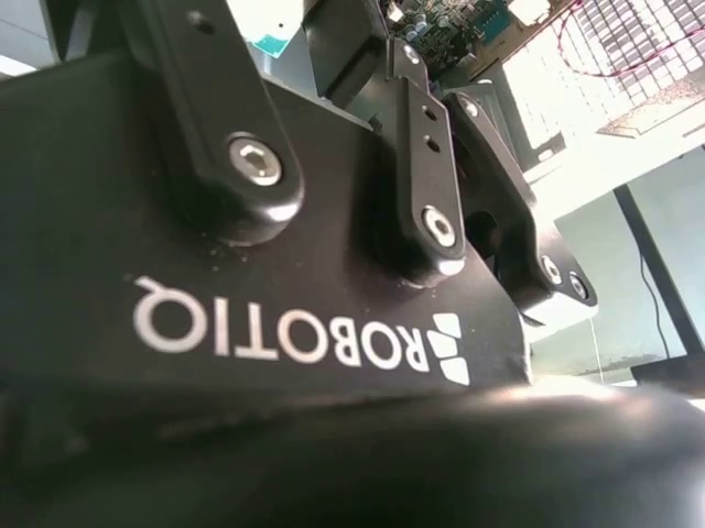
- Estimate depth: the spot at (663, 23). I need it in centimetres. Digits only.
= 25.3
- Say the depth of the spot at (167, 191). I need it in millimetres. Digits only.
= 64
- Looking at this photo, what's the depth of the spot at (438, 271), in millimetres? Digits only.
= 82
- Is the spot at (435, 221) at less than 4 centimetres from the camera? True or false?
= False.
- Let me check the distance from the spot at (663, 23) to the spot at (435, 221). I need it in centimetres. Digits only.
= 27.1
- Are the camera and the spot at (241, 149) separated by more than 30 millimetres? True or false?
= True.
